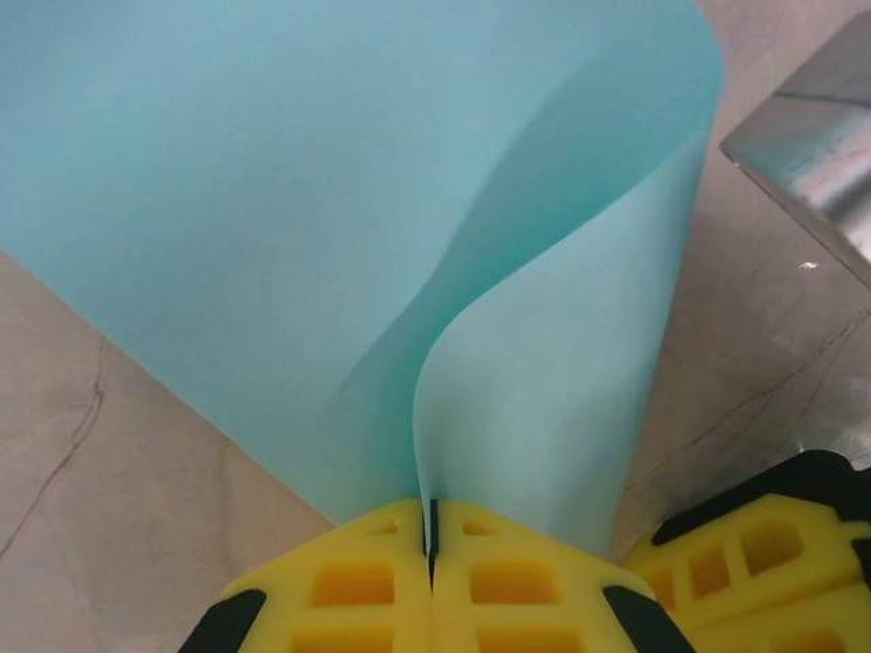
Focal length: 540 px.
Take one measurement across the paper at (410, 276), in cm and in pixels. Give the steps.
True size ≈ 10.1 cm
Endpoints: (36, 276), (675, 276)
Size in pixels = 675 − 36 = 639 px
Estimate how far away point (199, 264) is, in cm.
7.4
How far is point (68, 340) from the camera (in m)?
0.071
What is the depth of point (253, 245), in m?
0.076
